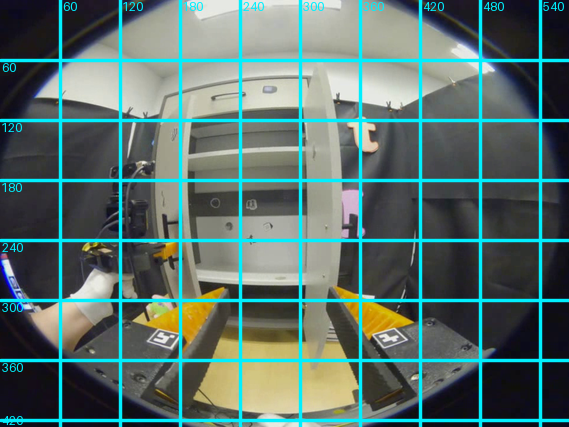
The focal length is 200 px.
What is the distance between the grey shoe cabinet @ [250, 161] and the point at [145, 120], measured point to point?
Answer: about 105.0 centimeters
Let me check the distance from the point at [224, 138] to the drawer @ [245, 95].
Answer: about 31.6 centimeters
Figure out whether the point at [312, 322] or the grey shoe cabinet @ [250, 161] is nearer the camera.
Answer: the point at [312, 322]
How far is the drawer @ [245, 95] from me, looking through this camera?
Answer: about 49.6 centimeters
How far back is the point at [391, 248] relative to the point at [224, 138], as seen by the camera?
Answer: about 29.9 centimeters
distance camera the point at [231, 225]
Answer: about 88.0 centimeters
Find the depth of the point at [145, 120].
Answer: about 90.9 centimeters
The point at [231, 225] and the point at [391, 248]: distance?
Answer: about 98.5 centimeters
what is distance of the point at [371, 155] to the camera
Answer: about 105.1 centimeters
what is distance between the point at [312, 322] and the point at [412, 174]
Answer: about 114.6 centimeters
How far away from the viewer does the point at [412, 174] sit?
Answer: about 101.5 centimeters
